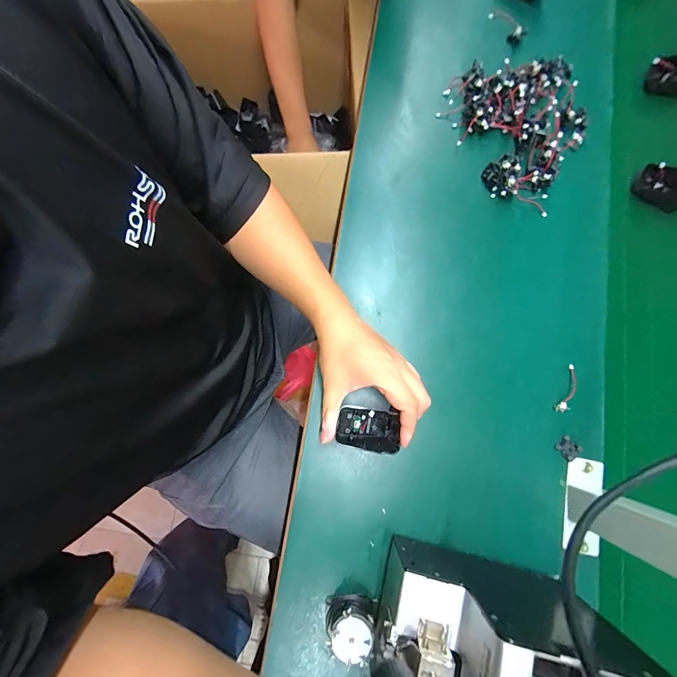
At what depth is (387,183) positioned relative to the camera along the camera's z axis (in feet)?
1.480

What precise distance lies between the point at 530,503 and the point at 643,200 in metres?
0.416

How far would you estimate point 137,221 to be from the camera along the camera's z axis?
0.237 m

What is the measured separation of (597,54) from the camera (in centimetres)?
49.4

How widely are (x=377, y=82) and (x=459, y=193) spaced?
0.679 ft

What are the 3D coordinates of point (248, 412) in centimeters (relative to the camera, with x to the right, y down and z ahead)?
(-14.1, 11.5, 51.4)

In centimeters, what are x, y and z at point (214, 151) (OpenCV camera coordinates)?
(-12.3, -18.5, 32.7)

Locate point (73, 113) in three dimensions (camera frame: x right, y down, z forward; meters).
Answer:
(-0.156, -0.133, 0.194)

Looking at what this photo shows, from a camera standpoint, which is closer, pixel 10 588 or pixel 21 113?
pixel 21 113

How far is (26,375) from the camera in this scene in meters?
0.187

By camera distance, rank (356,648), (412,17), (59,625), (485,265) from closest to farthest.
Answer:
1. (59,625)
2. (356,648)
3. (485,265)
4. (412,17)

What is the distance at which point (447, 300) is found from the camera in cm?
43.3

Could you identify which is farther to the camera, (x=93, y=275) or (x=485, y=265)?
(x=485, y=265)

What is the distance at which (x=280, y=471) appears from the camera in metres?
0.516

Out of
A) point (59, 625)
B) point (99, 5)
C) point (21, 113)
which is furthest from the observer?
point (59, 625)

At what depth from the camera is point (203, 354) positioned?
0.366 metres

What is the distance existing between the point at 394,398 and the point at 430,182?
0.973 feet

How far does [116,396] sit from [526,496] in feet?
1.421

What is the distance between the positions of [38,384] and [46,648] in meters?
0.193

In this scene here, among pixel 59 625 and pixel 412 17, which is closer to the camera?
pixel 59 625

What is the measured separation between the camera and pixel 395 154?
1.462 feet

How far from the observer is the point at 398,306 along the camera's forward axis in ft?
1.406

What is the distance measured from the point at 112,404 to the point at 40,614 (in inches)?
5.76
